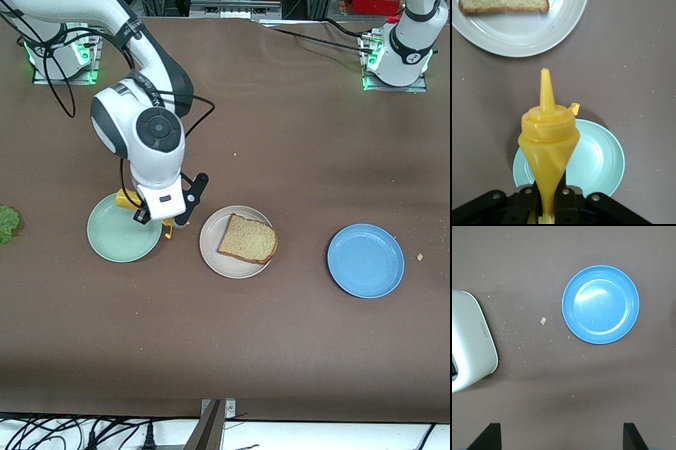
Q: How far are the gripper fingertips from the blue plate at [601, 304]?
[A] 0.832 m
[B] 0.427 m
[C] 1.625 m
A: [B]
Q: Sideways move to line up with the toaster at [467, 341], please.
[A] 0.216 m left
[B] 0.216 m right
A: [A]
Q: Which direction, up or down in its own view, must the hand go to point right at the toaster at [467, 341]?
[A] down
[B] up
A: [B]
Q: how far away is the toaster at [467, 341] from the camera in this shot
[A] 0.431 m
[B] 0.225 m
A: [A]
